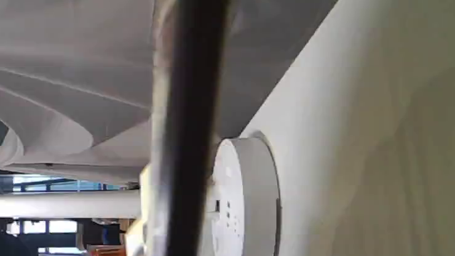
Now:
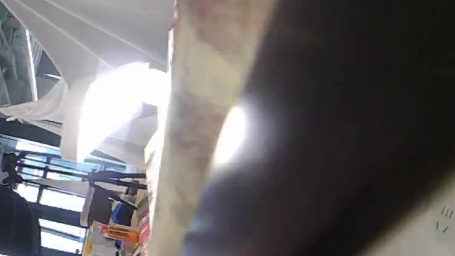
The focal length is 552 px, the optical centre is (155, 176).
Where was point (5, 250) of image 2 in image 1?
out of view
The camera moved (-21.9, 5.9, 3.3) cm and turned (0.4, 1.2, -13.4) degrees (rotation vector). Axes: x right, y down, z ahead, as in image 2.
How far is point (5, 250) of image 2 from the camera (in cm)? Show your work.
Match in image 1: out of view, so can't triangulate
Depth ~ 372.6 cm
